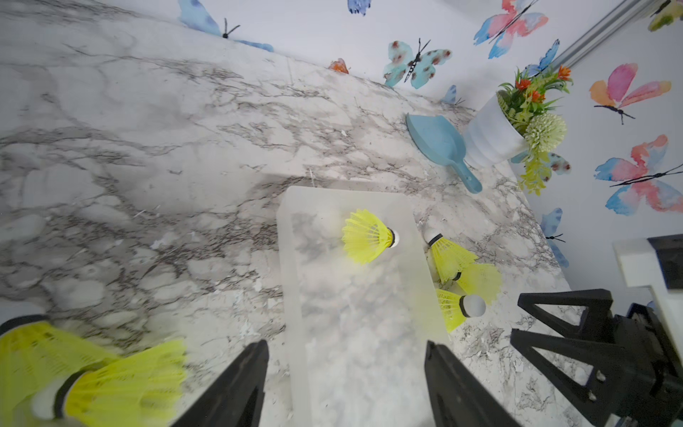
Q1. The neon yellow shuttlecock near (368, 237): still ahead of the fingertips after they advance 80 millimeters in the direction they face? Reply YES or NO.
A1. YES.

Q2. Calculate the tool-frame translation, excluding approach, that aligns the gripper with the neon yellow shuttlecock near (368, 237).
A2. Right: 3.0 centimeters and down: 6.6 centimeters.

